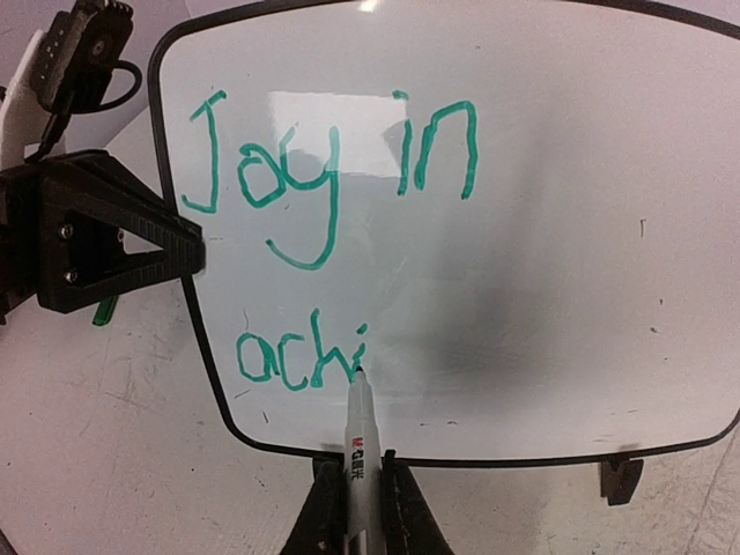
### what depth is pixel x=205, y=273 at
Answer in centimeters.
16.7 centimeters.

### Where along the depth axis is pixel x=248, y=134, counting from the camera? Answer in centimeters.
13.7 centimeters.

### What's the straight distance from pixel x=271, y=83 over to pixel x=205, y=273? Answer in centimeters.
8.6 centimeters.

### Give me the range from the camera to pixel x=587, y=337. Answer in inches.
5.9 inches.

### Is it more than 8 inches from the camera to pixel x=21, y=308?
Yes.

